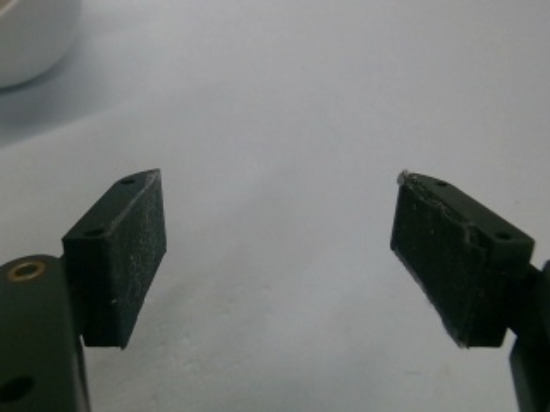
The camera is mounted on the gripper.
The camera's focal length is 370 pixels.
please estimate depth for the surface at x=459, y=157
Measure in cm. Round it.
22
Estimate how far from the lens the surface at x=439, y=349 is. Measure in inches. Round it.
6
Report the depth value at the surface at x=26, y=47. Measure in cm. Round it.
14
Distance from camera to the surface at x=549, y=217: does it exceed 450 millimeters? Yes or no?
no
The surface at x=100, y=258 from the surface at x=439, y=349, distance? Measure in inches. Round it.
6
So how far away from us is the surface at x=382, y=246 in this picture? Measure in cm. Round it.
18
